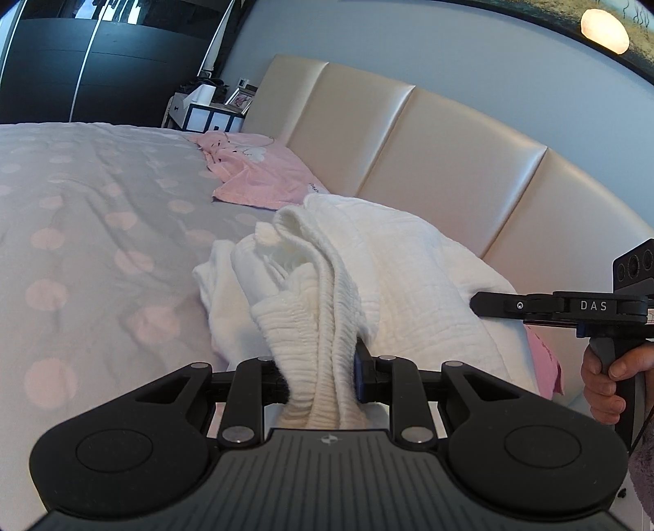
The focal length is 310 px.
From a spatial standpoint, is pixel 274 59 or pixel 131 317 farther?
pixel 274 59

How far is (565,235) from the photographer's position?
1.838 ft

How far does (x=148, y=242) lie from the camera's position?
47.3 cm

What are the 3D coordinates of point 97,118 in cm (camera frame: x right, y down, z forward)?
(-155.1, -102.5, 140.3)

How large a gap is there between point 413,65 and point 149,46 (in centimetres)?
173.8

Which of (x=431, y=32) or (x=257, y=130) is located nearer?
(x=431, y=32)

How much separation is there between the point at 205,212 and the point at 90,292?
14.55 inches

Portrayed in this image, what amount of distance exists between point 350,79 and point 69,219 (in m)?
0.989

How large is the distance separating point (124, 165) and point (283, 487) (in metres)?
0.918

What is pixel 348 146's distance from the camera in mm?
990

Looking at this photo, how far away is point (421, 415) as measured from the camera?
0.068 meters

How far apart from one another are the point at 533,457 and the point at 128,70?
234.0cm

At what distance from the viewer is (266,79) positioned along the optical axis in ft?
4.243

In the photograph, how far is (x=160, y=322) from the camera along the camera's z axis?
1.160ft

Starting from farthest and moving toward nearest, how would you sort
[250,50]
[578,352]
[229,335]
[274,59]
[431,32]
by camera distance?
1. [250,50]
2. [274,59]
3. [431,32]
4. [578,352]
5. [229,335]

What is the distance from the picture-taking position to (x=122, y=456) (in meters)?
0.044

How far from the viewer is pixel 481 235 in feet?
2.350

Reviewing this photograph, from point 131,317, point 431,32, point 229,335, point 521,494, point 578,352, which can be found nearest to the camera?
point 521,494

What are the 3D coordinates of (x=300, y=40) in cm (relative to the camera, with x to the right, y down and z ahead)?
(-15.9, -121.7, 126.6)

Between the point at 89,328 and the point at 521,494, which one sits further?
the point at 89,328

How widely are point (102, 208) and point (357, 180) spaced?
75.5cm

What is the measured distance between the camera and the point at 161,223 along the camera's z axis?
0.541 meters

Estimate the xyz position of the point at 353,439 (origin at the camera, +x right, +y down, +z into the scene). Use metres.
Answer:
(0.005, 0.036, 0.060)
